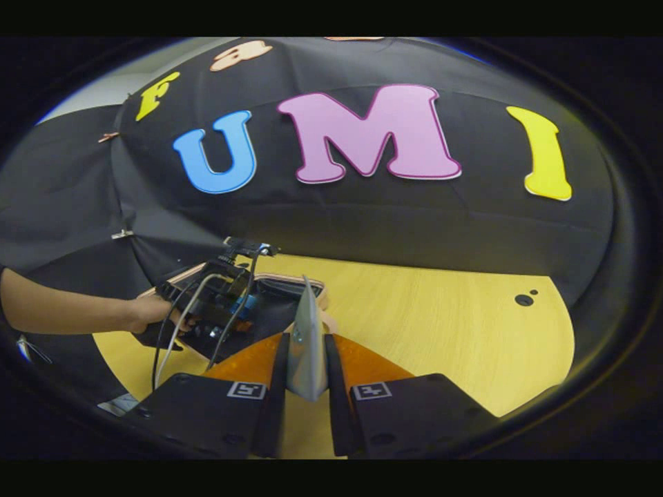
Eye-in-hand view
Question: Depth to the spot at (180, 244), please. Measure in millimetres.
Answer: 725 mm.

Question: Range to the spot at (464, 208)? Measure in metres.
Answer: The spot at (464, 208) sits about 0.391 m away.

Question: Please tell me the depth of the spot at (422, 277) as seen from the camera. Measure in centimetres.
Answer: Its depth is about 50.5 cm.

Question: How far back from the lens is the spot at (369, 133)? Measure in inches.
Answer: That's 14.5 in.

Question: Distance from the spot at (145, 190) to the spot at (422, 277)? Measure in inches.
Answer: Roughly 43.0 in.

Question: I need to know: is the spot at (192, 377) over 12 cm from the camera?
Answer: no

